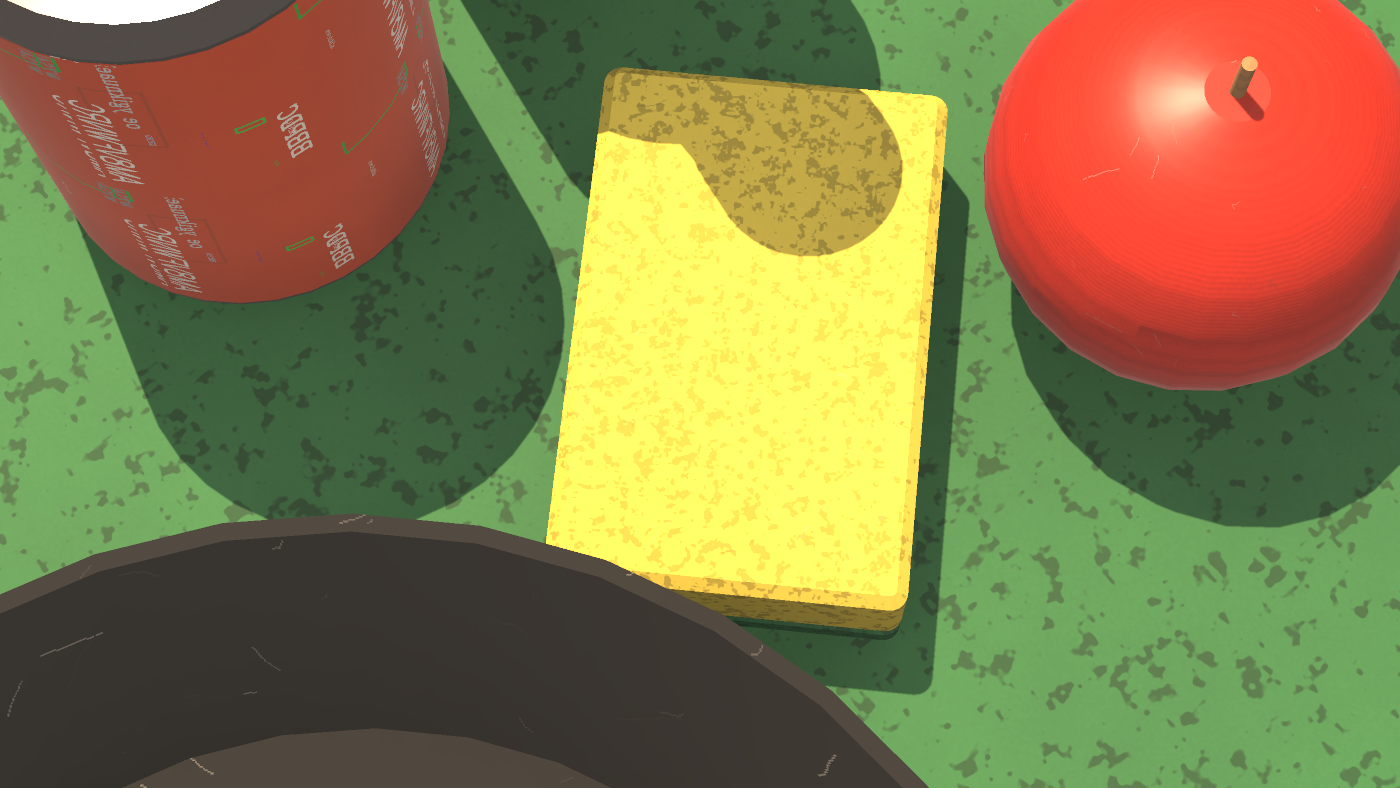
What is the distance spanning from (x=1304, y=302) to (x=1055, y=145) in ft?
0.156

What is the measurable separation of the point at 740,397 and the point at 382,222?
0.244ft

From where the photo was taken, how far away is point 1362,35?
17.06 inches

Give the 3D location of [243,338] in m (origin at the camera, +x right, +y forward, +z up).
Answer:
(-0.083, 0.480, 0.010)

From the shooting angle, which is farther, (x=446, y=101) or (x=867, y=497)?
(x=446, y=101)

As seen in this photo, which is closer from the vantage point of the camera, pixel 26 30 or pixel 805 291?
pixel 26 30

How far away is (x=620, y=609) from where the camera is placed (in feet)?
1.384

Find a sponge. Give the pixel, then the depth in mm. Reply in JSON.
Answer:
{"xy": [754, 346], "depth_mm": 452}

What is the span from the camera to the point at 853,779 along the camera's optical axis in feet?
1.361

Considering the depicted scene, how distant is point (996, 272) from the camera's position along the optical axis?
483mm

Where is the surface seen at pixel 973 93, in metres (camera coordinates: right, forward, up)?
(0.051, 0.494, 0.057)

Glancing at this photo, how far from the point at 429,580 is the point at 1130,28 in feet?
0.477

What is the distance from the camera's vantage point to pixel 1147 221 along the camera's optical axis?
42.0cm

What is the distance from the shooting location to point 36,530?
469 mm

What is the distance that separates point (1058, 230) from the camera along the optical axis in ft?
1.410

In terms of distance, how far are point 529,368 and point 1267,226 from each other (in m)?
0.137

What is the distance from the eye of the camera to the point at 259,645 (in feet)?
1.438

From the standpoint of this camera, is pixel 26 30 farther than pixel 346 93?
No
